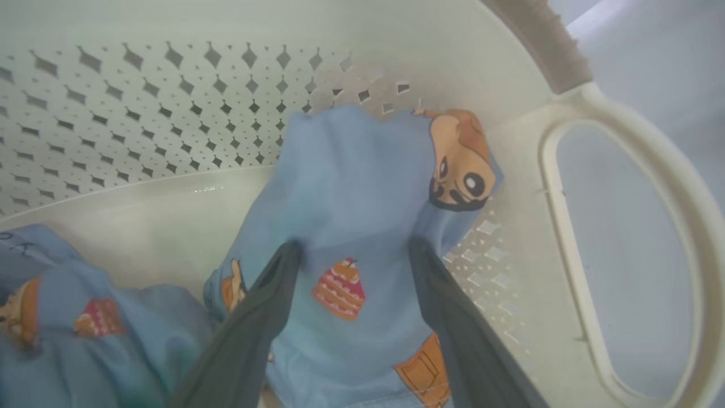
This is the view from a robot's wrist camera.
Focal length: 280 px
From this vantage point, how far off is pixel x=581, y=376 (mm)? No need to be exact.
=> ~103 mm
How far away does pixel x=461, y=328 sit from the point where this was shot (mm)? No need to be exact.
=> ~68 mm
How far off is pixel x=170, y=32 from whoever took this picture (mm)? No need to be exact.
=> ~80 mm
